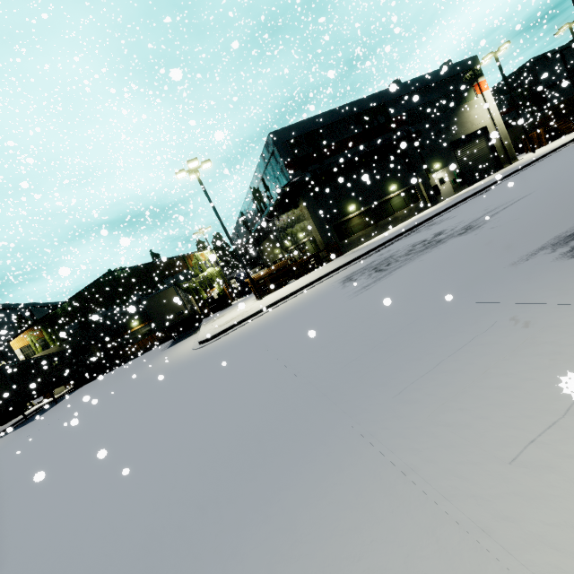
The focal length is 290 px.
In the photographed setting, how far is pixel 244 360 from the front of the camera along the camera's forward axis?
26.9 feet

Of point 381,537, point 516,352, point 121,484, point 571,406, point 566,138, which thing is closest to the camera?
point 381,537

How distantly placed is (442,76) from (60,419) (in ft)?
127

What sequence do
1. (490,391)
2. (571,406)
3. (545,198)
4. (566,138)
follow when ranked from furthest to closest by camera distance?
(566,138) > (545,198) > (490,391) > (571,406)

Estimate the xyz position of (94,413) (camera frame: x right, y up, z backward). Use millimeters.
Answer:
(-7798, -5108, -11633)

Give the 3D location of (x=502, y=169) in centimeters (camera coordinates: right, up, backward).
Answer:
(2143, 1172, -2852)

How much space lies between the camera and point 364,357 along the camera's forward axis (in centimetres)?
479

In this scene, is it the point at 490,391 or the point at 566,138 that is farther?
the point at 566,138

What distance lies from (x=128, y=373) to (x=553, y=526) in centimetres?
2127

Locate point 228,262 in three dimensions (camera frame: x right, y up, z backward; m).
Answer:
(-14.26, 5.99, -69.69)

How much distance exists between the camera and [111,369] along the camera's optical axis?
34344 mm

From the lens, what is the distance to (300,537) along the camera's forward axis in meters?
2.33

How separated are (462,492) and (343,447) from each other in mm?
1221

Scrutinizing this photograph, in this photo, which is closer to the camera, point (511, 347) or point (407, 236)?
point (511, 347)

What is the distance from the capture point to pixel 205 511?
3.13 metres

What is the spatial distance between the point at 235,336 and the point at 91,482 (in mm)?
7551

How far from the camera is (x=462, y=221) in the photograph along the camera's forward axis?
1276 cm

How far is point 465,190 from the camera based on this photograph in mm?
24203

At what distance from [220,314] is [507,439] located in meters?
24.3

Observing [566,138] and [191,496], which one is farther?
[566,138]

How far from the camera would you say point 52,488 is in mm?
6016

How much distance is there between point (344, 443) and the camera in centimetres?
311

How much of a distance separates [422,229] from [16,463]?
2055 centimetres
